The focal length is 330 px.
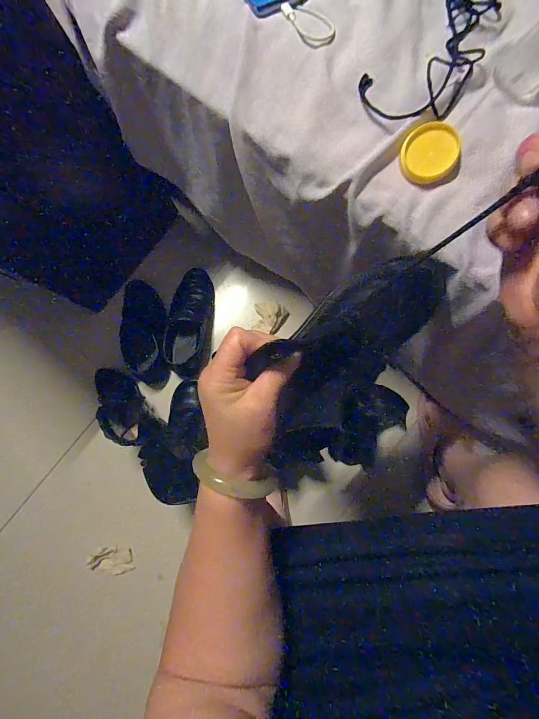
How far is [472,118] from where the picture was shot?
1.172ft

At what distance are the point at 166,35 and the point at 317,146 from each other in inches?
9.60

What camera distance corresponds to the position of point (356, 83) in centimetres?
36.5

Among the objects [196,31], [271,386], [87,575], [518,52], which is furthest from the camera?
[87,575]

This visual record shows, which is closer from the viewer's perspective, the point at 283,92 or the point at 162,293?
the point at 283,92

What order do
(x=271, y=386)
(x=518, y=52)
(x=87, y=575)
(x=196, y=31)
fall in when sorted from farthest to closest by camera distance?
(x=87, y=575)
(x=196, y=31)
(x=518, y=52)
(x=271, y=386)

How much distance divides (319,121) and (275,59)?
0.293 ft

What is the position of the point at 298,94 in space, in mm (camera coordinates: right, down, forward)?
(31, -310, 383)

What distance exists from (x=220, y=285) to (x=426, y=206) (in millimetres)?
587

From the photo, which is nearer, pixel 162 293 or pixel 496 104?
pixel 496 104

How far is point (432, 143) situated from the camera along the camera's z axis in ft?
1.144

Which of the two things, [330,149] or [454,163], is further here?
[330,149]

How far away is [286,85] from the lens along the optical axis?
38.4cm

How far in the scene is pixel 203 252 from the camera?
2.729 ft

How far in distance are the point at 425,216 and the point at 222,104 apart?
280 millimetres

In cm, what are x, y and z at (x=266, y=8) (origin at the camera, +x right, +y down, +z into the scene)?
(-0.5, -41.1, 38.0)

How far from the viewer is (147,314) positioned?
0.805 m

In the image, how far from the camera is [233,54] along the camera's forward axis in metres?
0.390

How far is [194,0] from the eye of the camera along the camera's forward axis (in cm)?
38.9

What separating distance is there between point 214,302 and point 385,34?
23.83 inches

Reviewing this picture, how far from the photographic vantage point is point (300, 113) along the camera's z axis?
15.23 inches

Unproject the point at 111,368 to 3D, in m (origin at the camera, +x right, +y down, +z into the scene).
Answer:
(-0.371, 0.016, 0.756)

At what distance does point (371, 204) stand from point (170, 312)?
1.935 feet
